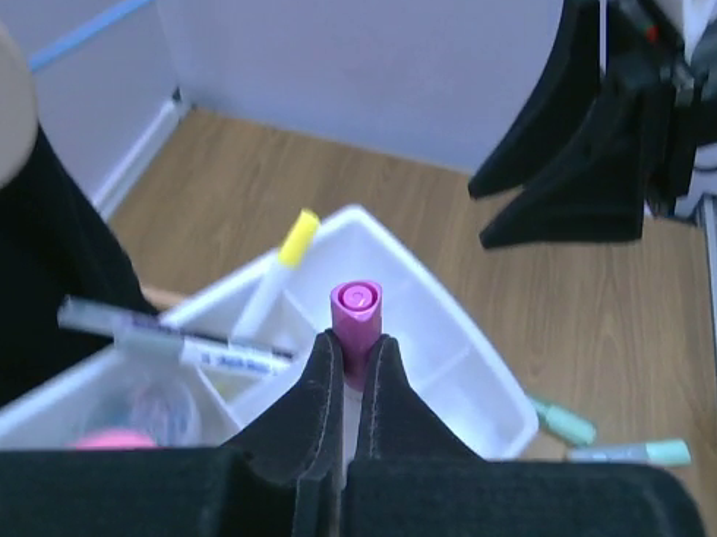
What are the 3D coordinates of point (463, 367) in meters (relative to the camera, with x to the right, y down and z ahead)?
(0.060, 0.057, 0.326)

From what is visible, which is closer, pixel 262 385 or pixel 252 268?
pixel 262 385

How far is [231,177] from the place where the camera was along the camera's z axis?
0.733m

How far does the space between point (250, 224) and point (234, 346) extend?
394 mm

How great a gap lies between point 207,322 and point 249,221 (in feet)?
1.278

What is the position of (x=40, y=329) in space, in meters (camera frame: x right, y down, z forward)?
(-0.160, 0.031, 0.295)

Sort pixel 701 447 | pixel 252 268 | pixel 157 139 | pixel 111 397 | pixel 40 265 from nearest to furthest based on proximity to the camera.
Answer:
pixel 40 265, pixel 111 397, pixel 252 268, pixel 701 447, pixel 157 139

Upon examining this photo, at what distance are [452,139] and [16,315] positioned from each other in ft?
2.017

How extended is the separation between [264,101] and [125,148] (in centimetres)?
20.0

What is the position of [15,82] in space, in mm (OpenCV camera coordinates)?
(-105, -57, 179)

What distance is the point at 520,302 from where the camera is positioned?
634 mm

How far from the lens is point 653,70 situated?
21.8cm

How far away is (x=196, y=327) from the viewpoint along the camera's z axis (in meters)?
0.310

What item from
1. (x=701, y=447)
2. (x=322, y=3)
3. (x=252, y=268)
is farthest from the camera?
(x=322, y=3)

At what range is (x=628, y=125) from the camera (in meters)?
0.231

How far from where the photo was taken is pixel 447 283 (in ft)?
2.121

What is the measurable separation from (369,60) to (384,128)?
10.2 centimetres

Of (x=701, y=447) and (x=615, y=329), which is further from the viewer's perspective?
(x=615, y=329)

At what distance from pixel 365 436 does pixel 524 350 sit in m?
0.547

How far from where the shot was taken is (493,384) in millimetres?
317

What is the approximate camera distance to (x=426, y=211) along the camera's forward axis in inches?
27.95

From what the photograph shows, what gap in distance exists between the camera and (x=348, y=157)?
2.500 feet

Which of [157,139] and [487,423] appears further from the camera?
[157,139]
